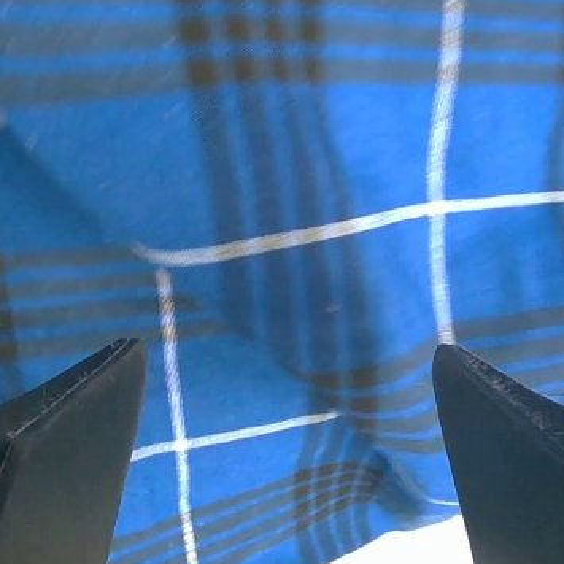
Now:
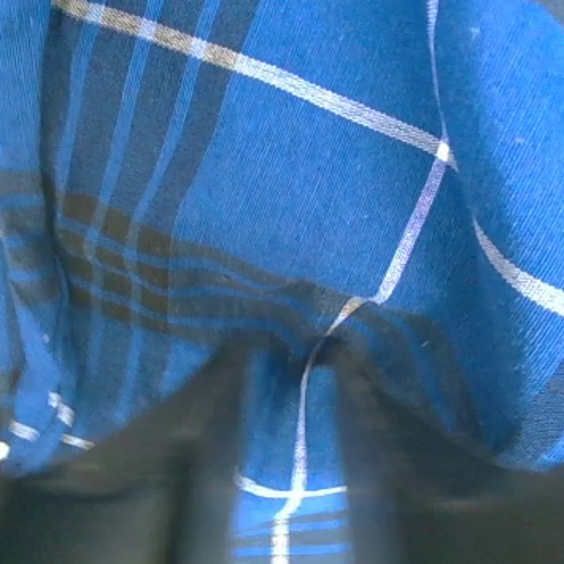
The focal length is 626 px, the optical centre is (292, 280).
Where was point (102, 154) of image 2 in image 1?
out of view
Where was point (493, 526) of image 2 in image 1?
on the gripper
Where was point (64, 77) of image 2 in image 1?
out of view
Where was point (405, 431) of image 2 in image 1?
on the gripper
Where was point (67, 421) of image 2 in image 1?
out of view
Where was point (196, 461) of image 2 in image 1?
on the gripper
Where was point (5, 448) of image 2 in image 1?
out of view
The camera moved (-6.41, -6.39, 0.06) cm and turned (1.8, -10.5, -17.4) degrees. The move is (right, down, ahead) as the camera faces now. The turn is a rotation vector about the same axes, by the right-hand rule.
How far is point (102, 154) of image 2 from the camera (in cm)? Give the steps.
Same point in image 1: out of view, so can't triangulate
Estimated depth: about 12.1 cm
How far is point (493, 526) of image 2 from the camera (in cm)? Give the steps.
Same point in image 1: it moves with the camera, so can't triangulate
Estimated depth: about 4.0 cm
